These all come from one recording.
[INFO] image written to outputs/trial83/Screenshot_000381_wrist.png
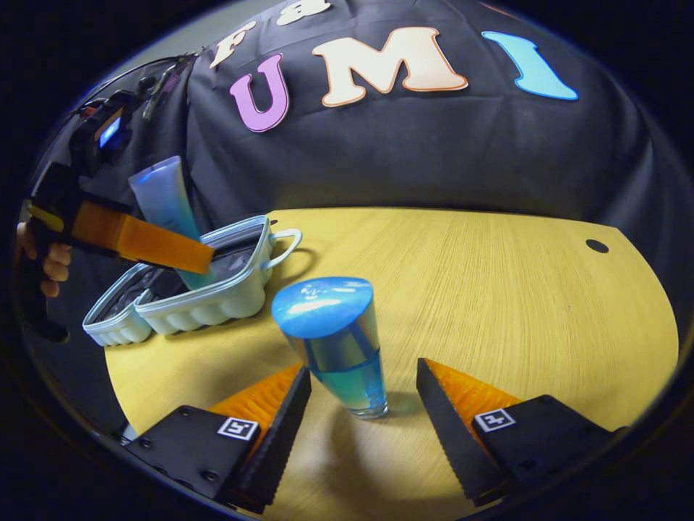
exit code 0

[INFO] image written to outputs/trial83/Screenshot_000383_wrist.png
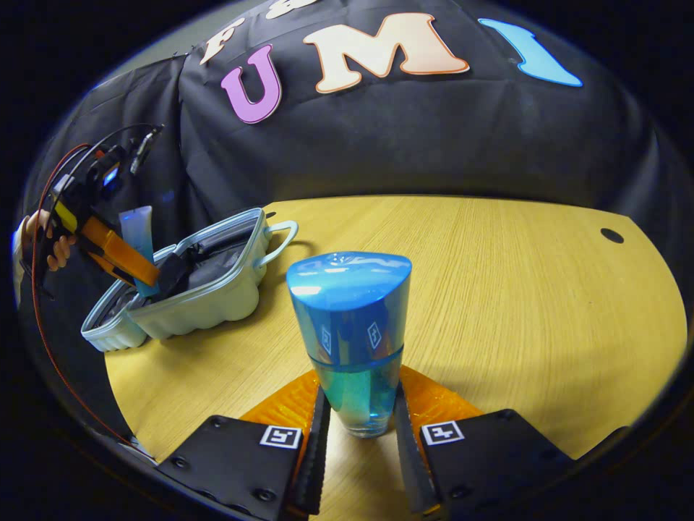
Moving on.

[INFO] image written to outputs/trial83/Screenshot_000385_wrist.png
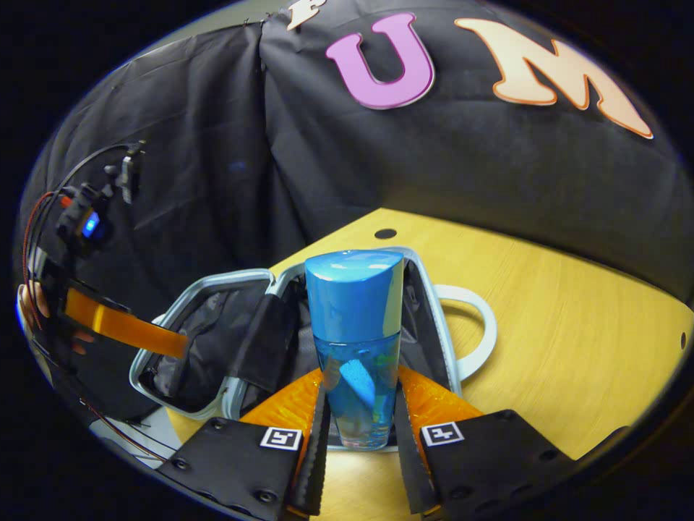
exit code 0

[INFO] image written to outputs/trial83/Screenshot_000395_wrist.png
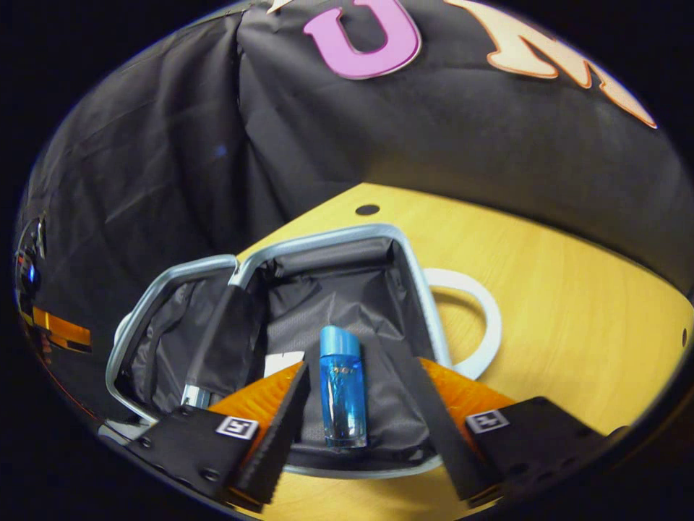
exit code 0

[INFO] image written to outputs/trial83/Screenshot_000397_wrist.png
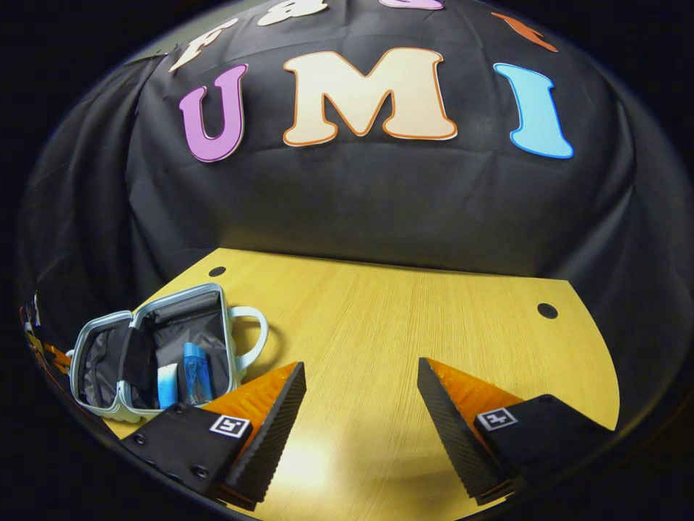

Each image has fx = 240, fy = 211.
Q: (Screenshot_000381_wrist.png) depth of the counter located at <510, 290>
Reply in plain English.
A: The distance between the lens and the counter located at <510, 290> is 23.8cm.
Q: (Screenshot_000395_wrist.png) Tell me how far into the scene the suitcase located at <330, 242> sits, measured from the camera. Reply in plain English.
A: The range from the camera to the suitcase located at <330, 242> is 30.3cm.
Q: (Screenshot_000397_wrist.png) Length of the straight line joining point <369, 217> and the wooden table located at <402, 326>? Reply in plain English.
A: In the real scene, point <369, 217> and the wooden table located at <402, 326> are separated by 26.7cm, point to point.
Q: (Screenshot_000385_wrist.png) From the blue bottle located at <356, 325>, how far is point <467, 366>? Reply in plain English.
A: distance from the blue bottle located at <356, 325> to point <467, 366> is roughly 18.3cm
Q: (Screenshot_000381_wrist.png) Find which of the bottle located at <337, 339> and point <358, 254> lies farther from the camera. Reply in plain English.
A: Of the bottle located at <337, 339> and point <358, 254>, the one sitting further away is point <358, 254>.
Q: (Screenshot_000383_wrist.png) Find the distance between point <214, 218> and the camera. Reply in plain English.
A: Relative to the camera, point <214, 218> sits at a depth of 92.7cm.
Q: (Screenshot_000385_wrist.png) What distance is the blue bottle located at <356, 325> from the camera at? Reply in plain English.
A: In camera coordinates, the blue bottle located at <356, 325> has a depth of 7.8cm.
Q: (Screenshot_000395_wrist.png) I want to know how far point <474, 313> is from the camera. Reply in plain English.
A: The distance between the lens and point <474, 313> is 23.6cm.
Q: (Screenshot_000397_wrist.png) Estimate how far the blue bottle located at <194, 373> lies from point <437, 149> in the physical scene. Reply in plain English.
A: The blue bottle located at <194, 373> lies at a distance from point <437, 149> of about 63.7cm.
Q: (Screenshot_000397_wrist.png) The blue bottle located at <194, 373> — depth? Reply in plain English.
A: From the lens, the blue bottle located at <194, 373> is about 27.1cm away.
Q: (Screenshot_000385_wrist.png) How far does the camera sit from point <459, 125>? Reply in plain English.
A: Point <459, 125> lies at roughly 32.8cm from the camera.
